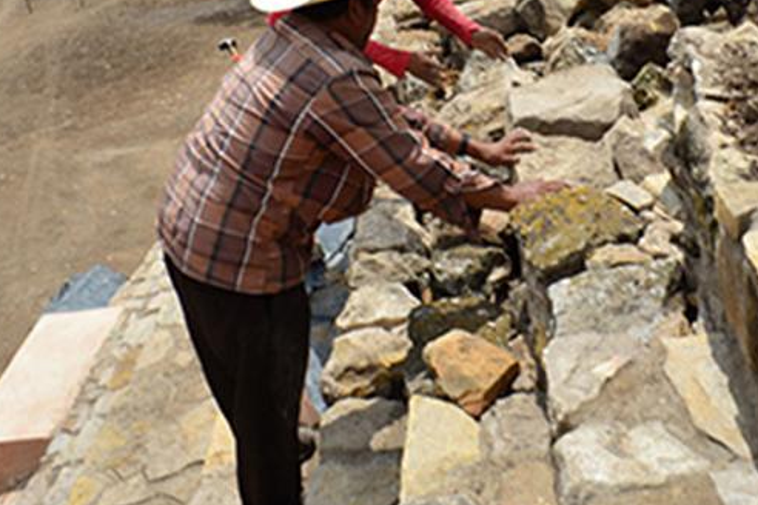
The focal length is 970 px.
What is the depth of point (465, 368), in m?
3.129
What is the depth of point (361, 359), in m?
3.559
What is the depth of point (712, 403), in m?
2.586
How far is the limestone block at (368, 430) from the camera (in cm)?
340.2
